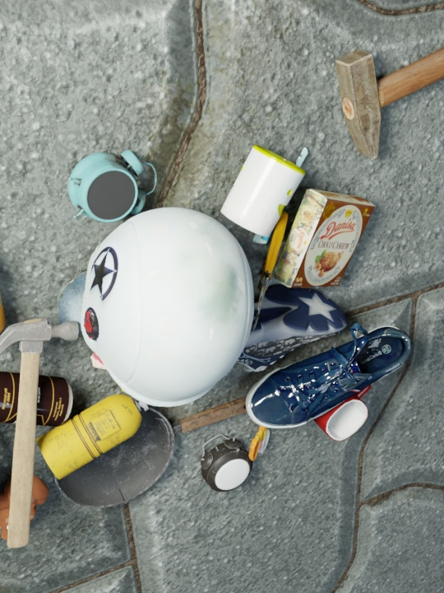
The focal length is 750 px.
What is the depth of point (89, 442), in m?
1.079
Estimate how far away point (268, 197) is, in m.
1.032
